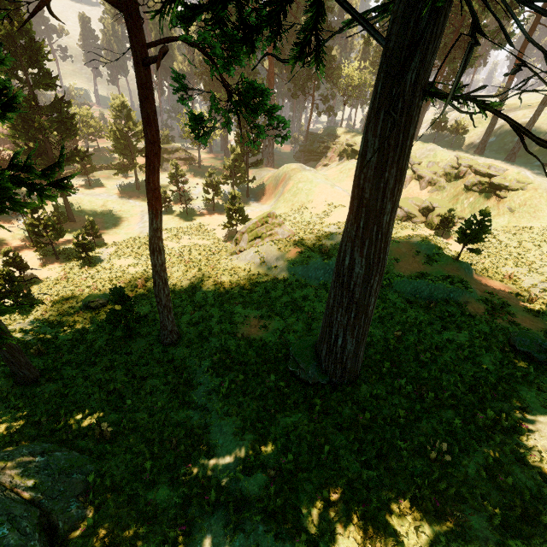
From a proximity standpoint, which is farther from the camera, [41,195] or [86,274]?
[86,274]

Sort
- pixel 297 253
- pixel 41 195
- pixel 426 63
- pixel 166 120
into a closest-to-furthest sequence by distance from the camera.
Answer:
1. pixel 426 63
2. pixel 41 195
3. pixel 297 253
4. pixel 166 120

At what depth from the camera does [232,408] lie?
34.7ft

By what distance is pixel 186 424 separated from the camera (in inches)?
417

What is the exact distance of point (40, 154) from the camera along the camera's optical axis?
32.0 metres

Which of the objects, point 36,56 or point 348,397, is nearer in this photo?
point 348,397

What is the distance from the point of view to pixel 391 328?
14.2 m

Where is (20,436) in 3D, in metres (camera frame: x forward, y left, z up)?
(9.70, 8.99, -5.78)

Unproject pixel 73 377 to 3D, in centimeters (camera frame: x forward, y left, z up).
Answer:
(1277, 936, -485)

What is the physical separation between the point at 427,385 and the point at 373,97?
10.6 m

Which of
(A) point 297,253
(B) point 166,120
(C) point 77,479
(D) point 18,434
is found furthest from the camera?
(B) point 166,120

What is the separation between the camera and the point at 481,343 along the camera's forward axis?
12398 millimetres

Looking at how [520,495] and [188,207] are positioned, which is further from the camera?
[188,207]

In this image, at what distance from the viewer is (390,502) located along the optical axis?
7.19m

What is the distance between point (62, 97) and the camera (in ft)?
98.8

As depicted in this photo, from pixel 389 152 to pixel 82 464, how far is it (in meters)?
13.1

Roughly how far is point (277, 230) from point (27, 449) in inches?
851

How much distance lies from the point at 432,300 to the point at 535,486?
31.9 ft

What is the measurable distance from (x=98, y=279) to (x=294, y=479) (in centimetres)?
2286

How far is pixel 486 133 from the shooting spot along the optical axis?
39.6 meters

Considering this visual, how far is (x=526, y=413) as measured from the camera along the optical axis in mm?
9516

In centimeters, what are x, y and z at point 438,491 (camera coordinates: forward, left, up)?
(738, -446, -587)

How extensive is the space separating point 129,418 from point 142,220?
34204 millimetres
